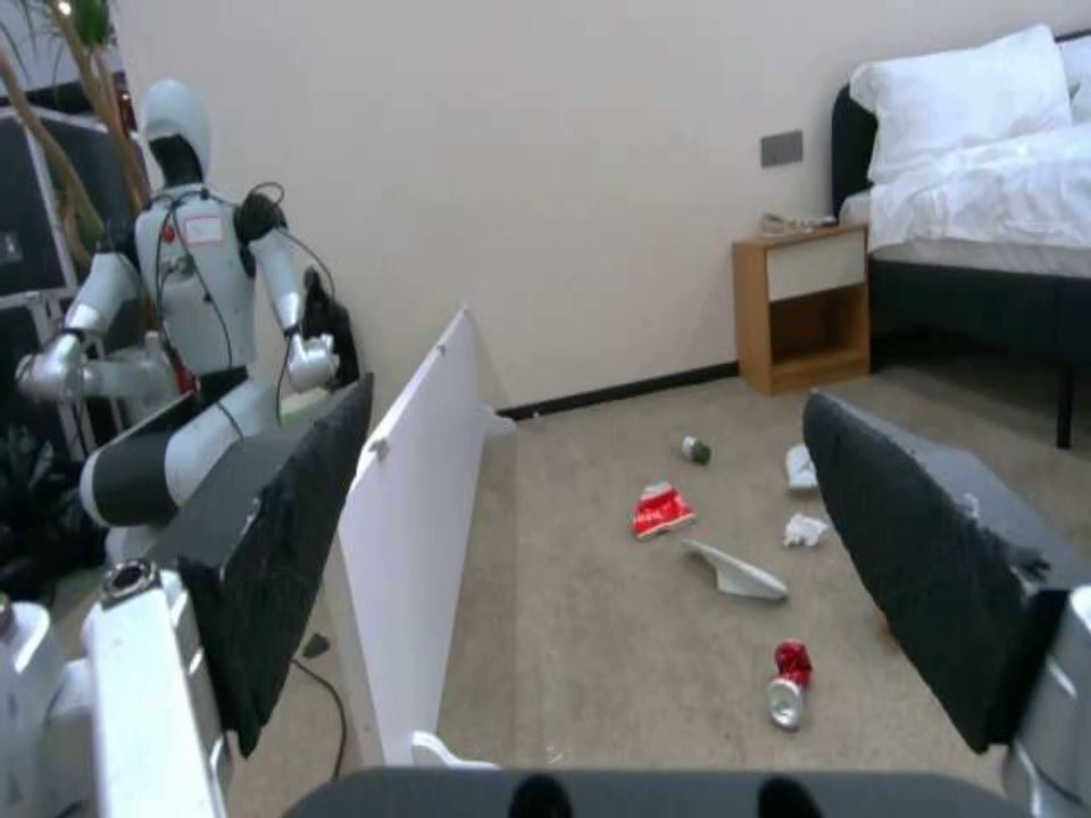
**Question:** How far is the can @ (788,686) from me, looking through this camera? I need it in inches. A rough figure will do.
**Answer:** 33 in.

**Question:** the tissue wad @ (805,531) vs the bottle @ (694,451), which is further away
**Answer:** The bottle.

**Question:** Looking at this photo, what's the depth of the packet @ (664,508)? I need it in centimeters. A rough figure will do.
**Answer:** 143 cm.

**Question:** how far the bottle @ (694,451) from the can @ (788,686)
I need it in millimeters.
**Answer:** 895 mm.

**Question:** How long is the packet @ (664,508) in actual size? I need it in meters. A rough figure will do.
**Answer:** 0.15 m.

